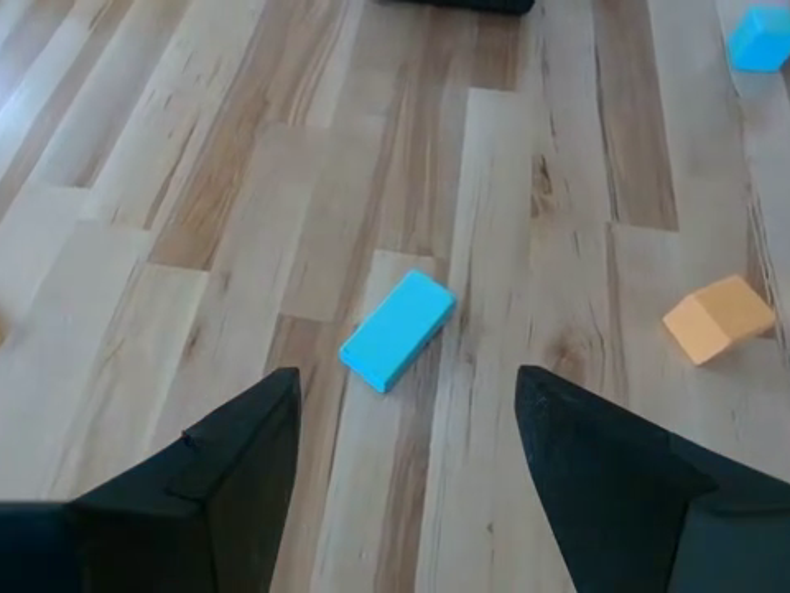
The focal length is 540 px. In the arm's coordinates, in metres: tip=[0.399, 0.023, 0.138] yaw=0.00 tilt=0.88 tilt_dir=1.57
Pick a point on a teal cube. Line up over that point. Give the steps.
Teal cube: pixel (767, 35)
Spot straight below the gripper: (391, 512)
Offset right in the picture ≈ 0.260 m
Offset up in the picture ≈ 0.296 m
Picture right, in the arm's axes = (cos(yaw), sin(yaw)) = (cos(0.00), sin(0.00)) = (1.000, 0.000)
Picture up, in the arm's axes = (-sin(yaw), cos(yaw)) = (0.000, 1.000)
Move = offset right * picture right + offset up * picture up = 0.260 * (1.000, 0.000) + 0.296 * (0.000, 1.000) = (0.260, 0.296) m
Target = tip + move = (0.399, 0.023) + (0.260, 0.296) = (0.659, 0.319) m
Distance to move = sqrt(0.260^2 + 0.296^2) = 0.394 m
Lined up to begin with (within 0.02 m)? 0.394 >= 0.02, so no
